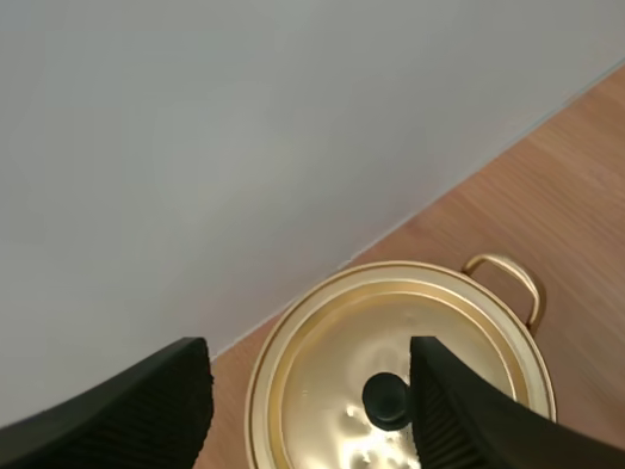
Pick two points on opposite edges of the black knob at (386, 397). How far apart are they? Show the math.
Real size ≈ 2.8 cm
Opposite edges: (386, 372), (386, 430)
Apparent size = 430 - 372 = 58 px
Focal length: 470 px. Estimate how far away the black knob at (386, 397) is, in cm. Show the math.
Distance = focal length × real size / apparent size = 470 × 2.8 / 58 = 22.7 cm
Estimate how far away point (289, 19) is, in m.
0.191
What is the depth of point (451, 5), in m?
0.241
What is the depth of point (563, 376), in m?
0.314
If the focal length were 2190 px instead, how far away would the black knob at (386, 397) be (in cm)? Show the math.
Distance = focal length × real size / apparent size = 2190 × 2.8 / 58 = 105.7 cm
